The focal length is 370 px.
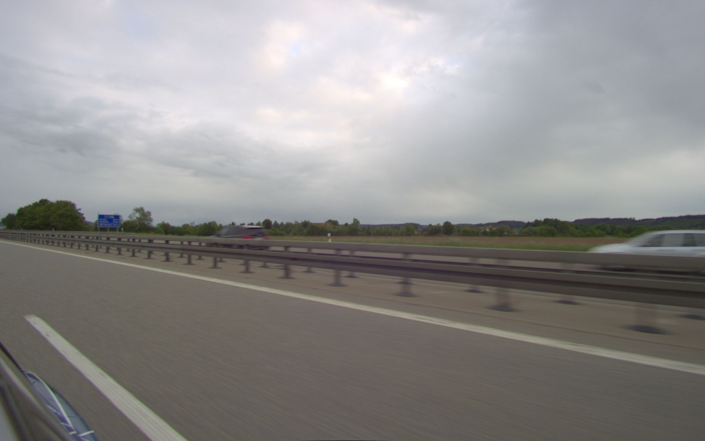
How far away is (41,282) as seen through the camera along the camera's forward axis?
9.72 metres

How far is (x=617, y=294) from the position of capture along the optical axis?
16.7 feet

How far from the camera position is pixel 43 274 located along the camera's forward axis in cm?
1142

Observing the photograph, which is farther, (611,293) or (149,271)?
(149,271)

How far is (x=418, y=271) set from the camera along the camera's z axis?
721cm

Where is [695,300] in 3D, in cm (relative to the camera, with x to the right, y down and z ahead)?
(435, 99, 458)

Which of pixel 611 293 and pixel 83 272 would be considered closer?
pixel 611 293

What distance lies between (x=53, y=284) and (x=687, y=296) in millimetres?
12647

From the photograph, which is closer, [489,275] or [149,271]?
[489,275]

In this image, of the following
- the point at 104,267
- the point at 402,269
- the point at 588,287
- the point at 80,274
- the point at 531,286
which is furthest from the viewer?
the point at 104,267

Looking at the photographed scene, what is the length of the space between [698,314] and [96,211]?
90453 millimetres

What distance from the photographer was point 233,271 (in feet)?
39.5

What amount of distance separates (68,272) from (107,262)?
3.37m

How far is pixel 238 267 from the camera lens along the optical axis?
45.7 feet

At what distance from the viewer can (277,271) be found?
12.7m

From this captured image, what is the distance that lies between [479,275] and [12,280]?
12246mm

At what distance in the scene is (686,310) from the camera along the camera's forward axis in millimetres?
6776

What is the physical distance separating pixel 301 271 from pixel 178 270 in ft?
13.1

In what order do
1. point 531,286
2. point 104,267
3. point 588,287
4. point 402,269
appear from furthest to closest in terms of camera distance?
point 104,267 > point 402,269 > point 531,286 > point 588,287

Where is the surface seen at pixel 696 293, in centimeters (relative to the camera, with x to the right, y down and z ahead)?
(437, 90, 458)

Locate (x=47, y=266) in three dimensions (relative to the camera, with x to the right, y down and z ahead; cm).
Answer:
(-1124, 173, 1374)

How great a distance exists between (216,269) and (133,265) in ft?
12.2

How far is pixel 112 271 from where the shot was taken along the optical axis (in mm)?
12100
